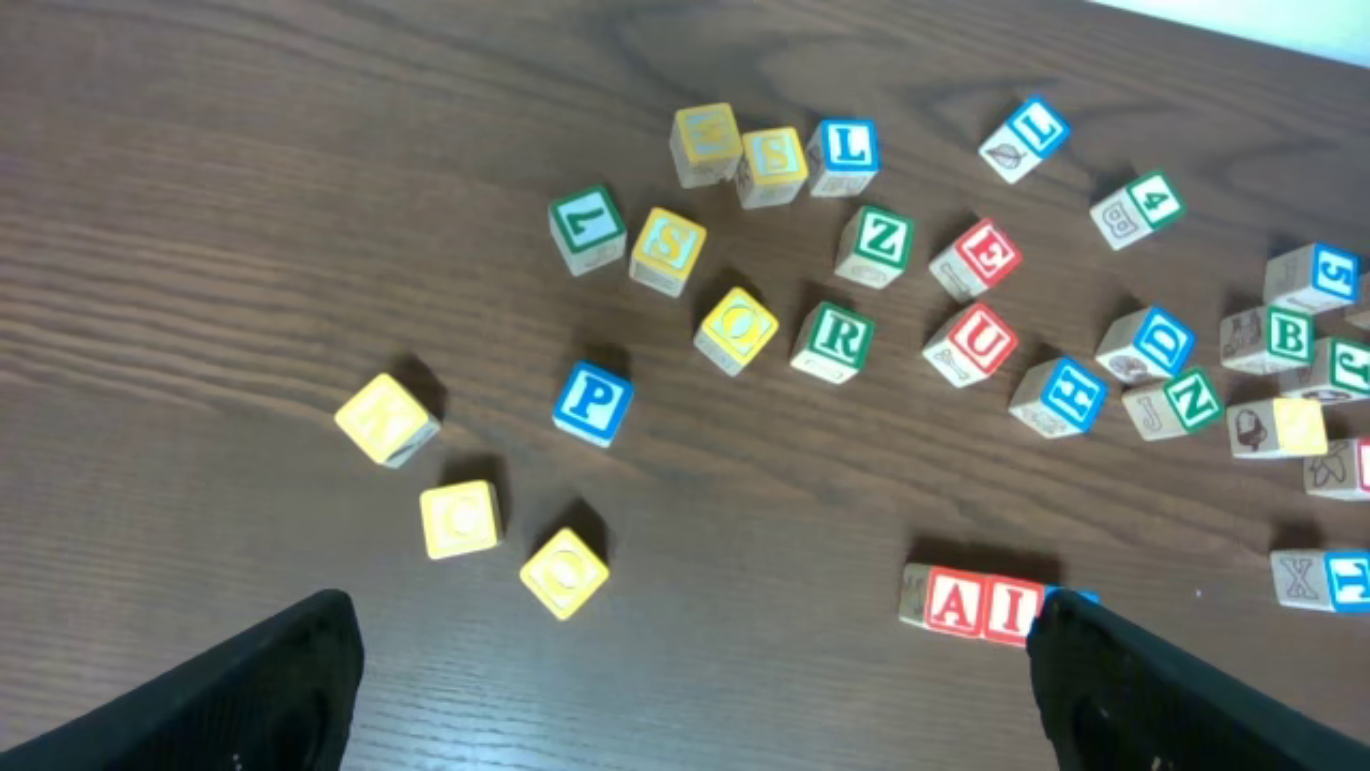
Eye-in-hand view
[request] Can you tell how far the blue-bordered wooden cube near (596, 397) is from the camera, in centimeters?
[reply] Depth: 32.7 centimeters.
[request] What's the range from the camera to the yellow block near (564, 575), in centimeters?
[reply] It's roughly 31.1 centimeters from the lens.
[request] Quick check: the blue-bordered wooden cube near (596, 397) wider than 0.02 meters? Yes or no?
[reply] yes
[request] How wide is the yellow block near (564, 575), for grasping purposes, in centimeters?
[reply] Probably around 3.1 centimeters.
